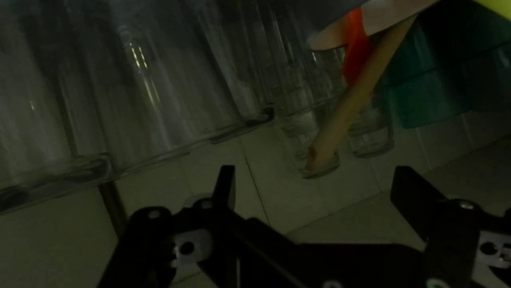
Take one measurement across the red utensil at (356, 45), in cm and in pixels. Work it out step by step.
True size ≈ 2.2 cm
Edge pixels: (344, 45), (372, 47)
Apparent size = √((372 - 344)² + (47 - 45)²) = 28 px
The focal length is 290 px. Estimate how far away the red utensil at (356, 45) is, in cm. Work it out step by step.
Depth = focal length · true size / apparent size = 290 · 2.2 / 28 = 22.8 cm
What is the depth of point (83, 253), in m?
0.29
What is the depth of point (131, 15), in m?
0.19
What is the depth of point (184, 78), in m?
0.21
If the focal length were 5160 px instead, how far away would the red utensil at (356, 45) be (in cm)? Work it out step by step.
Depth = focal length · true size / apparent size = 5160 · 2.2 / 28 = 405.4 cm
